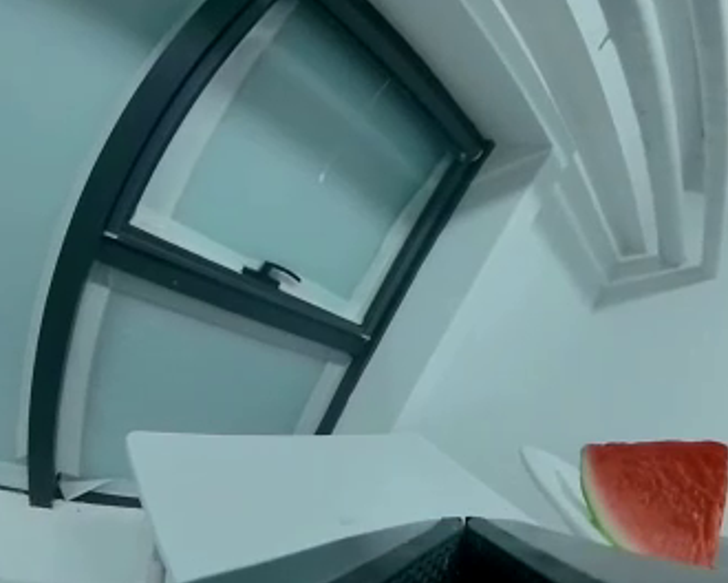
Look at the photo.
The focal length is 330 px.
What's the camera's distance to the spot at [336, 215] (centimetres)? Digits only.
108.9
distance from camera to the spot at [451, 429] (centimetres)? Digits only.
116.7
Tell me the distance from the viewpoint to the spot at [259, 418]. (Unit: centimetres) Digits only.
115.0
